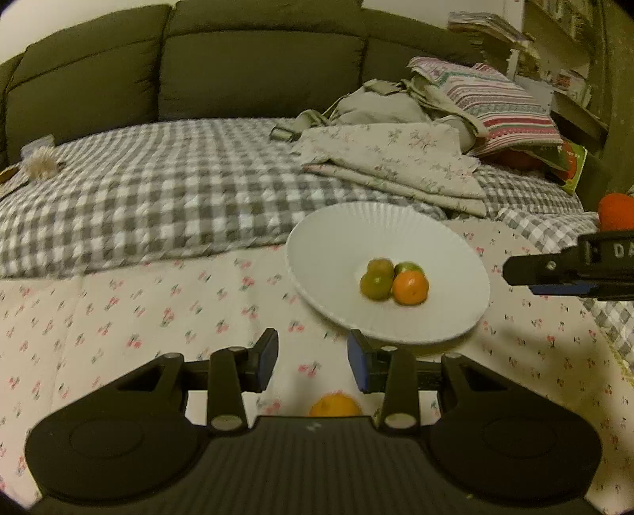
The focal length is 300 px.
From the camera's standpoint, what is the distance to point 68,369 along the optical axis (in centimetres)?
18.8

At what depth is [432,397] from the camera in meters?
0.208

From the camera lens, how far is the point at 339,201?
0.369m

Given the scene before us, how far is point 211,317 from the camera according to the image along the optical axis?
257mm

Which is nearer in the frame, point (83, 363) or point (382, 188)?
point (83, 363)

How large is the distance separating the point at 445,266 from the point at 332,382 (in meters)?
0.187

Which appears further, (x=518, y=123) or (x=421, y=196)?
(x=518, y=123)

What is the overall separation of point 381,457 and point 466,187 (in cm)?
47.1

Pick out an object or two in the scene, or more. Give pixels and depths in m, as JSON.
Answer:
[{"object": "grey checked blanket", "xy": [159, 198], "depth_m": 0.310}]

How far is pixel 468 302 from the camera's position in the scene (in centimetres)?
25.8

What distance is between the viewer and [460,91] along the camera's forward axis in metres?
0.519

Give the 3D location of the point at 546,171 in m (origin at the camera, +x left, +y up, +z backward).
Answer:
(-0.650, 0.264, -0.597)

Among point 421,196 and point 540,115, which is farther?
point 540,115

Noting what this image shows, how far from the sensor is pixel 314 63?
2.171ft

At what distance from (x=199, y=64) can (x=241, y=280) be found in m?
0.680

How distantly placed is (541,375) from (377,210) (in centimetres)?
27.6

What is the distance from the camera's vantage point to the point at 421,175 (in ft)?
1.449

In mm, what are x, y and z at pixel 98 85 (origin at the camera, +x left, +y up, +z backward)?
(588, 497, -530)
